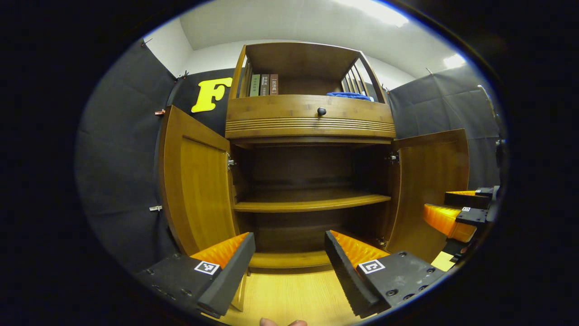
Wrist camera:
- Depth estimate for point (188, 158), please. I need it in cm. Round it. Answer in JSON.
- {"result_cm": 17}
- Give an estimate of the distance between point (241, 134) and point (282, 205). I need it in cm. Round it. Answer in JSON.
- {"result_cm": 27}
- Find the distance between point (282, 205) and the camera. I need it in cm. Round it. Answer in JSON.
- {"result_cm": 43}
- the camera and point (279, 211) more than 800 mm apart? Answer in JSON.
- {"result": false}
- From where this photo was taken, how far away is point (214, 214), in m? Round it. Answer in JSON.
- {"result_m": 0.25}
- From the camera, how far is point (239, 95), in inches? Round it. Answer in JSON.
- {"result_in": 21}
